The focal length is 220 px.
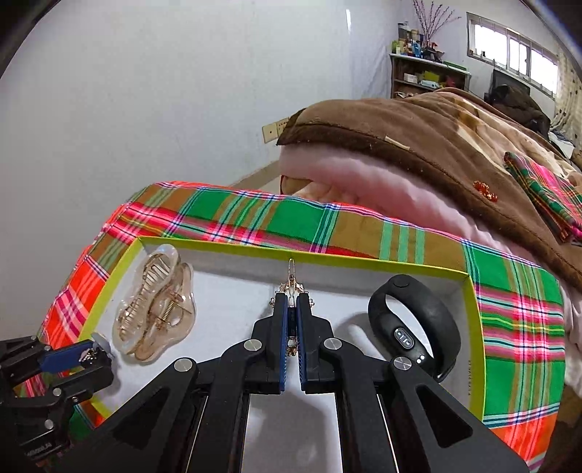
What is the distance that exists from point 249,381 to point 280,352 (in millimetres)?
17

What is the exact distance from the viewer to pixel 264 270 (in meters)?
0.16

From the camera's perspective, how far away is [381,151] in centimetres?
27.6

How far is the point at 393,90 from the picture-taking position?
156.5 centimetres

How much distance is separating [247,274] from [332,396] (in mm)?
108

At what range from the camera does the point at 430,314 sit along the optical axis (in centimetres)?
8.3

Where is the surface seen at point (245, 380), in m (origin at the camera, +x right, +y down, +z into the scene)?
(-0.015, 0.046, 0.065)

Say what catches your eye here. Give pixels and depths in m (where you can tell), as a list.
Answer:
- brown blanket [418,145]: 0.280 m
- gold ornate pin [291,283]: 0.143 m
- black fitness band [414,327]

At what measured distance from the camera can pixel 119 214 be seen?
0.27 metres

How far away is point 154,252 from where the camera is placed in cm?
15.2

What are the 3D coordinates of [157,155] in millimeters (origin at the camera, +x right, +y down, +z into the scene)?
(-504, -338, 699)

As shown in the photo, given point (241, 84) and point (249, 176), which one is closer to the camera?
point (241, 84)

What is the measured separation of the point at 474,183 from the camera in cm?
27.3

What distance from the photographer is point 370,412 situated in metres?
0.04

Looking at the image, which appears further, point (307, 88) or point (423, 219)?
point (307, 88)

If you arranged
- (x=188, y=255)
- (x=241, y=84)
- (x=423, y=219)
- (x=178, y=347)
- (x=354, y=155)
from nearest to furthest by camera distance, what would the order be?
1. (x=178, y=347)
2. (x=188, y=255)
3. (x=423, y=219)
4. (x=354, y=155)
5. (x=241, y=84)

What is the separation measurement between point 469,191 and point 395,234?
0.19 metres

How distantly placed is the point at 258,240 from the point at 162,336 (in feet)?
0.38
